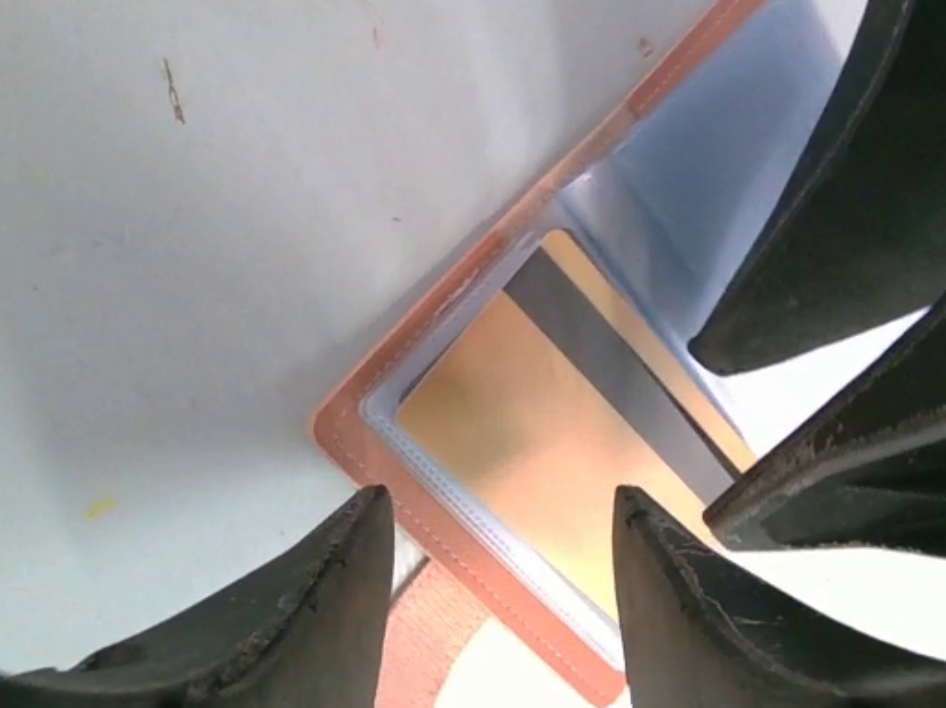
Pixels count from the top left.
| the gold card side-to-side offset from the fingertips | right 1.2 cm |
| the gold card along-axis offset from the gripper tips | 3.0 cm |
